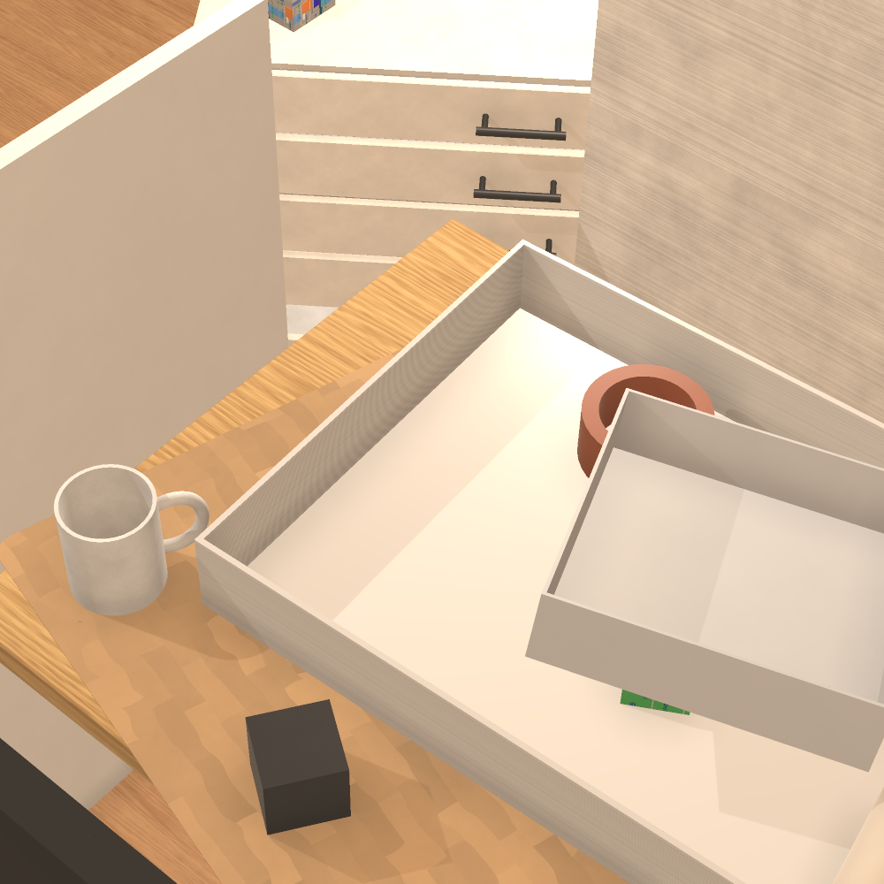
Could you check which is nearer to the camera, point (262,323) or point (693,719)? Answer in a sentence. -> Looking at point (262,323) and point (693,719), the camera sits closer to point (693,719).
Depth order question: does the mug at (129,557) come after point (587,379) going away from the camera? (yes/no) -> no
I want to know how far the cube at (299,766) is from the camera. Answer in a sentence. -> The cube at (299,766) appears at a camera distance of 126 centimetres.
